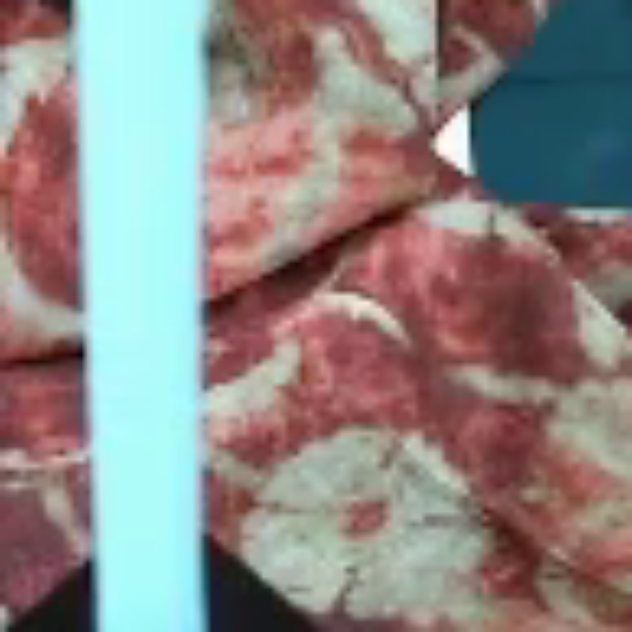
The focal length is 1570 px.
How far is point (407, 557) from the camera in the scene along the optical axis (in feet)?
0.93

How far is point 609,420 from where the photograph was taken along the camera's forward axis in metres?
0.28

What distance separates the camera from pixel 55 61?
0.946 ft

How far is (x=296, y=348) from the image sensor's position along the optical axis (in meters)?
0.27

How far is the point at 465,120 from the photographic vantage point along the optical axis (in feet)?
1.13

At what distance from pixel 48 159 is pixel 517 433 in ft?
0.32

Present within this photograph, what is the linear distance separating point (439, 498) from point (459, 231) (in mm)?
50

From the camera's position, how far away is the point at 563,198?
347 millimetres

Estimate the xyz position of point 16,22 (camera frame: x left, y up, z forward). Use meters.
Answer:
(0.056, 0.055, 0.288)

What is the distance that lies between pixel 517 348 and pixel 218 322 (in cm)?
5.4

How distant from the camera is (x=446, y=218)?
0.30 meters

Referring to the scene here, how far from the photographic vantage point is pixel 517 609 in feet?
0.93

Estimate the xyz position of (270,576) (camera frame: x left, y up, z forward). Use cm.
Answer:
(0.8, -4.6, 27.4)

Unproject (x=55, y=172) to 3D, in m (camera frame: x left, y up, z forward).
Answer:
(0.047, 0.026, 0.281)

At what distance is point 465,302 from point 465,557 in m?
0.05

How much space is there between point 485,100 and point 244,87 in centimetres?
7.4

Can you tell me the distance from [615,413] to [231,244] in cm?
7.3

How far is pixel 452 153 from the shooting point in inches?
13.47
